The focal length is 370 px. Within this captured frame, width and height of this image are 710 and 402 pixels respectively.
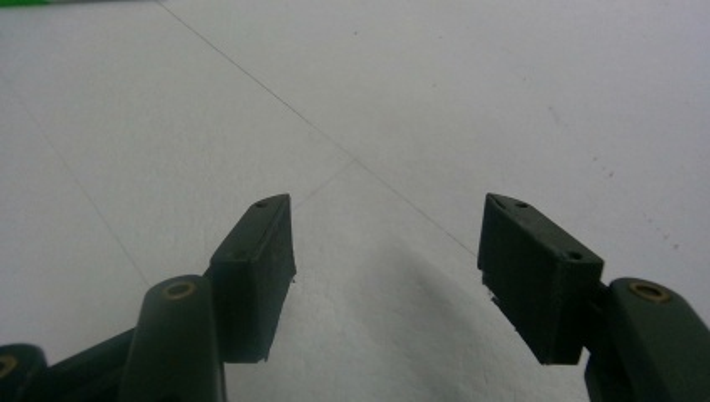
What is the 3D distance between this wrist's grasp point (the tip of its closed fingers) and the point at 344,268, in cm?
3.2

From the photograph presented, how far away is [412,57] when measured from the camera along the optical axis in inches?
7.64

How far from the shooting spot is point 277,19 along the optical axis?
0.700 ft

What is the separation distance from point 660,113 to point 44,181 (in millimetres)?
282

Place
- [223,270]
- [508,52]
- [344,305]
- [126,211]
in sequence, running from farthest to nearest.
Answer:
[508,52], [126,211], [344,305], [223,270]

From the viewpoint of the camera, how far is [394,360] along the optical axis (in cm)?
11.8

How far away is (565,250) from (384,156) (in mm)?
99

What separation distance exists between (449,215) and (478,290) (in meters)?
0.03

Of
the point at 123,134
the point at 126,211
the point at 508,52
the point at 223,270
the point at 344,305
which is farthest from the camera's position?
the point at 508,52

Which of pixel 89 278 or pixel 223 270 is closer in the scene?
pixel 223 270

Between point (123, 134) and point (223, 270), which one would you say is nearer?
point (223, 270)

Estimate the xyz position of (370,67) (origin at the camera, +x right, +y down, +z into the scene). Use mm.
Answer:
(9, -69, 190)

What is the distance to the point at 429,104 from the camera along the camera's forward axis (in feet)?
0.58

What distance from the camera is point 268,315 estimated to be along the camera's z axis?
0.252ft

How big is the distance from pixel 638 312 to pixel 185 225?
0.14 metres

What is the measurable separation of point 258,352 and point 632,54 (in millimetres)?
234

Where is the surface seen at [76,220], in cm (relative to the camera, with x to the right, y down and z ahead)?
(-11.3, 0.8, 14.6)

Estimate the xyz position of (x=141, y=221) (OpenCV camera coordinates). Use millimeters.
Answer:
(-86, 9, 146)

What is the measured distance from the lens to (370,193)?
0.15m

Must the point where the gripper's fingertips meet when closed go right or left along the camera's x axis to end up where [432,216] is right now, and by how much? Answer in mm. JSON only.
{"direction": "right", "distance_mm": 22}

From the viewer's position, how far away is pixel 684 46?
0.645 feet

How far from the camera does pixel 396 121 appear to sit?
0.17m

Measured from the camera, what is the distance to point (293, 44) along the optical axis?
0.659ft

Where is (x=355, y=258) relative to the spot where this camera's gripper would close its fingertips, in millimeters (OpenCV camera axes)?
(-8, 15, 24)

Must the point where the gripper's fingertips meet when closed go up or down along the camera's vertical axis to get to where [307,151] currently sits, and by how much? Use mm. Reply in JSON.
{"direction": "up", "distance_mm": 28}

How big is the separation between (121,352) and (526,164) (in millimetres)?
155

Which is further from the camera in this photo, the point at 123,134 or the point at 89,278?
the point at 123,134
